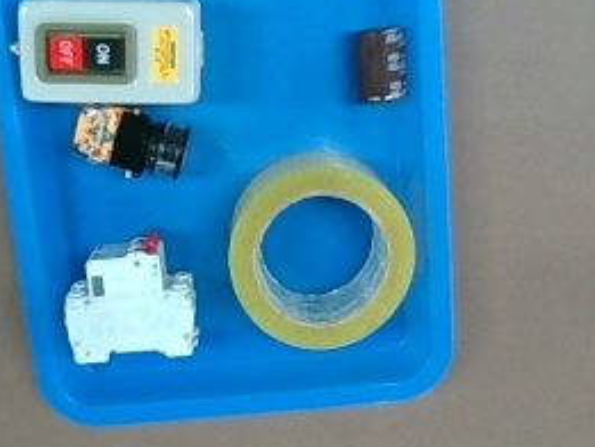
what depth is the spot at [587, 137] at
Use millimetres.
566

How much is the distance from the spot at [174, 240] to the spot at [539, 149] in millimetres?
236

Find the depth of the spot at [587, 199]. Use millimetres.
577

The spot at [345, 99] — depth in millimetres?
547

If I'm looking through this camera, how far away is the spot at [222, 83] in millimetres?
539

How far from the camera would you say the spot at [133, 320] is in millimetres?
535

